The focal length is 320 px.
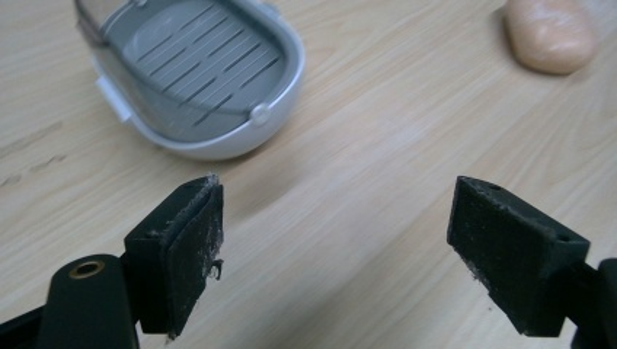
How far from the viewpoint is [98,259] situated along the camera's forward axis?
65 millimetres

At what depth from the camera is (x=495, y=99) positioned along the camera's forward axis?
22.1 cm

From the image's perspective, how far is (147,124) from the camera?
146 millimetres

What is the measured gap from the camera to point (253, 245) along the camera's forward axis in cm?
15.8

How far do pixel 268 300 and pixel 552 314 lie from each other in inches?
4.27

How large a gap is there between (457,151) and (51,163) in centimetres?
23.9

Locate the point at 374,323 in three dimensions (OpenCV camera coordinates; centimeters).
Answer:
(3.0, 6.7, 14.1)

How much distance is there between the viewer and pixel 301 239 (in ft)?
0.527

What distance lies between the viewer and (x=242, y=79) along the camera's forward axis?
0.164 m

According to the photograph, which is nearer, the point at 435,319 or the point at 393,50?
the point at 435,319

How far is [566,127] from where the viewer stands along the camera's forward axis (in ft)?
0.685

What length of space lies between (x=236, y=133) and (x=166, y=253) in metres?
0.085

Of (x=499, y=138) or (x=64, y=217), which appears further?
(x=499, y=138)

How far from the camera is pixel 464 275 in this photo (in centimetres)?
15.4

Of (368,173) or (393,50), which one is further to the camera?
(393,50)

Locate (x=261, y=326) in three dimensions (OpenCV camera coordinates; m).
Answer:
(-0.021, 0.067, 0.139)

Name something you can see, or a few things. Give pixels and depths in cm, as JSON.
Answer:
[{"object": "soap dish", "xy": [194, 71], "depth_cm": 17.3}]

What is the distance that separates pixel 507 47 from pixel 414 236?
7.67 inches
